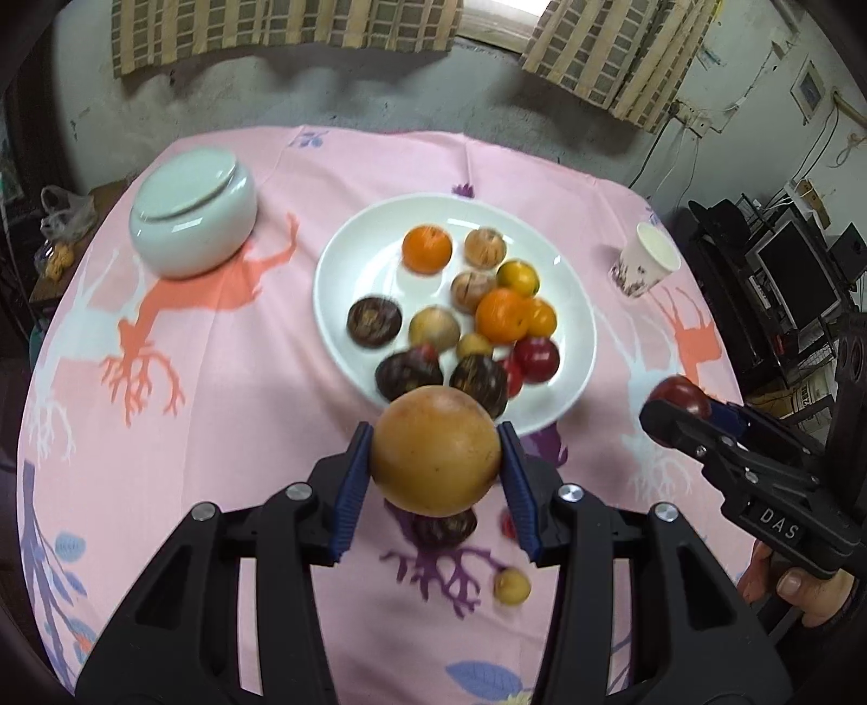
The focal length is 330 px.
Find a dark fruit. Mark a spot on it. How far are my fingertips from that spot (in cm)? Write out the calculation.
Where the fingertips would meet: at (432, 432), depth ≈ 13.1 cm
Dark fruit: at (477, 375), depth ≈ 23.1 cm
Forward = object depth - fingertip depth = 23.1 - 13.1 = 10.0 cm
Right of the fingertips ≈ 3.1 cm
Down from the fingertips ≈ -1.4 cm
Straight-line distance = √(forward² + right² + down²) = √(10.0² + 3.1² + (-1.4)²) = 10.6 cm
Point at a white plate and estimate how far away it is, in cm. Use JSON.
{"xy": [359, 263], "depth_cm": 29.1}
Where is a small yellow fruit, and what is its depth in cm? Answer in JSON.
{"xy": [510, 583], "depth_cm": 18.3}
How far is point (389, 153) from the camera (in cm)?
39.4
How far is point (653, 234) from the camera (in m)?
0.334
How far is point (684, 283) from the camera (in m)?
0.424
